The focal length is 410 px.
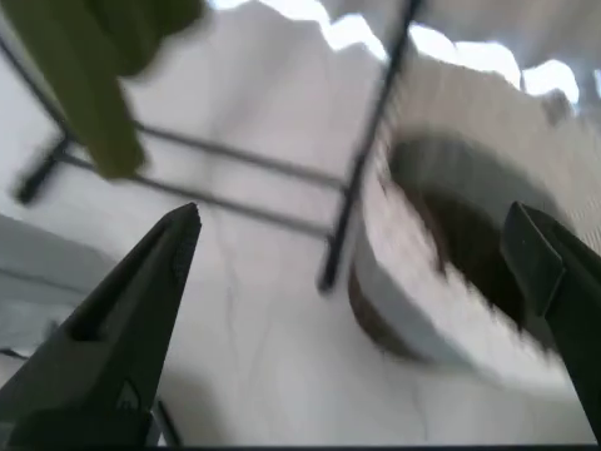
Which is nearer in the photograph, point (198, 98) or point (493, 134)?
point (493, 134)

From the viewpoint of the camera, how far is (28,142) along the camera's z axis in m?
1.036

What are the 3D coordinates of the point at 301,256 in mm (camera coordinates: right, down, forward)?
(1, 71, 942)

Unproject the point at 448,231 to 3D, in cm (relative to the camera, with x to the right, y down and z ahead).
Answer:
(32.0, 1.2, 86.5)

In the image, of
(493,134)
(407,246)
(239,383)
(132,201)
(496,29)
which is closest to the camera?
(407,246)

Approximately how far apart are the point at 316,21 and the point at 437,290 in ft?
3.511

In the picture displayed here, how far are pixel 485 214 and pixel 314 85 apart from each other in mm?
620

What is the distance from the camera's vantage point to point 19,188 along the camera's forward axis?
0.960 meters

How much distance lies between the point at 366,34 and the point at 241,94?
445 millimetres

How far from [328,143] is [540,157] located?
1.818 ft

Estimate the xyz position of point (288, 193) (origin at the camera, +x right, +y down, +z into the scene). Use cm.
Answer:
(-2.9, -7.9, 101.3)

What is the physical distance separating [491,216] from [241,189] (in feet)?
1.886

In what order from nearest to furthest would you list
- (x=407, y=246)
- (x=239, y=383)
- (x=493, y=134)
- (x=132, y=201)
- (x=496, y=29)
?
1. (x=407, y=246)
2. (x=493, y=134)
3. (x=239, y=383)
4. (x=132, y=201)
5. (x=496, y=29)

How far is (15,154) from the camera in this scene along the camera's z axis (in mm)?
1018

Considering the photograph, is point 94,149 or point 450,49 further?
point 450,49

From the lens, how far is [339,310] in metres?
0.891

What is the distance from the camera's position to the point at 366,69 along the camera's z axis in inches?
47.59

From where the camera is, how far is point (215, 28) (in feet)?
4.098

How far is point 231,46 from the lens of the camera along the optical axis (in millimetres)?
1221

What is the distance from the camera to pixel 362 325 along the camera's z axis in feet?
2.810

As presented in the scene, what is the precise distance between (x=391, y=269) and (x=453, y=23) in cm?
95.1

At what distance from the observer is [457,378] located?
2.744 ft

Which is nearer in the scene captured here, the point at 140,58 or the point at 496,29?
the point at 140,58
